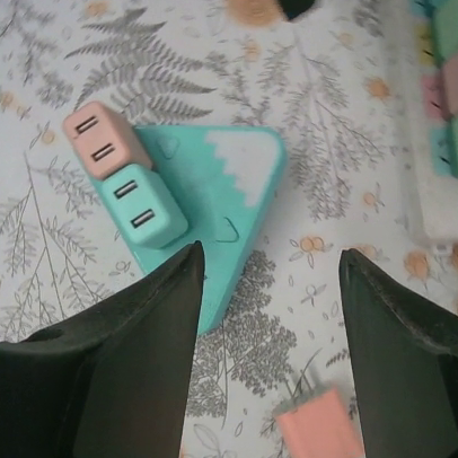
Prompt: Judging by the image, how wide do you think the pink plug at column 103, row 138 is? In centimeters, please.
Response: 3.5cm

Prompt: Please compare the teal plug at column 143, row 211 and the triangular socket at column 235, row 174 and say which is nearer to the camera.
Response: the teal plug

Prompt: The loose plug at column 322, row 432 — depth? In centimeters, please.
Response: 26.1cm

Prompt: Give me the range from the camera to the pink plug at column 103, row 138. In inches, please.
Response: 9.2in

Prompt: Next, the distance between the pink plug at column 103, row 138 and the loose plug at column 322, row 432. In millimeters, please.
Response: 209mm

